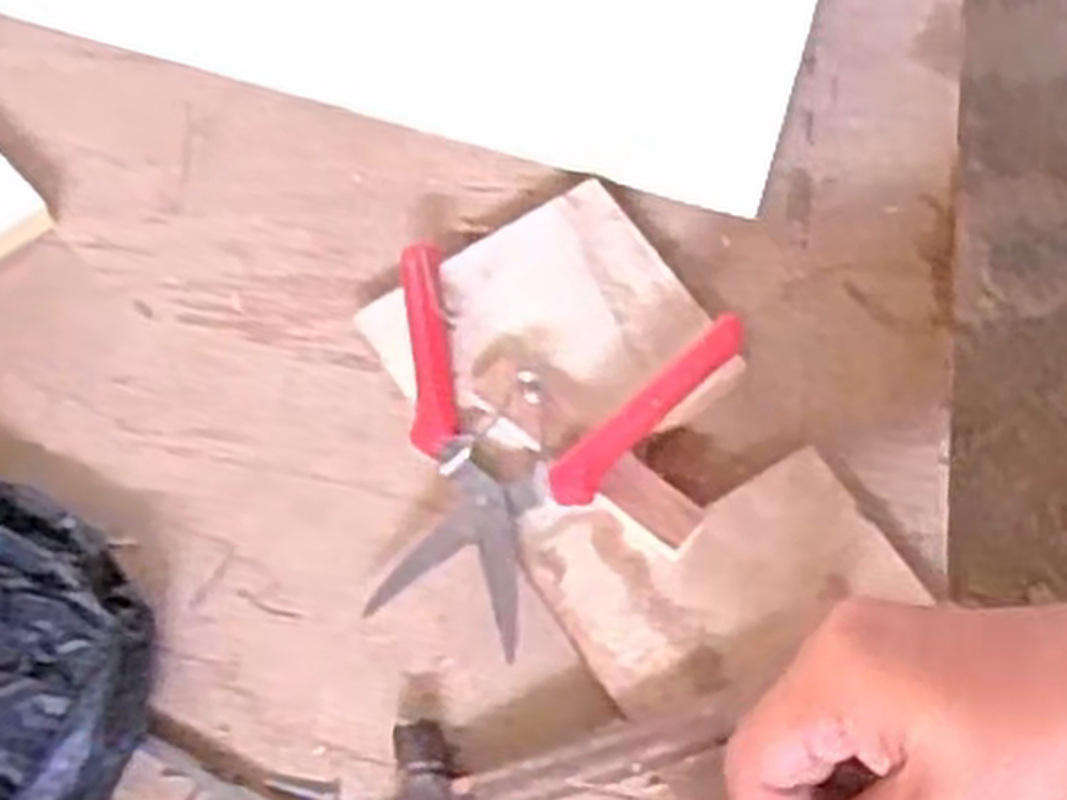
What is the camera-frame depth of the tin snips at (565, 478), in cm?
56.9
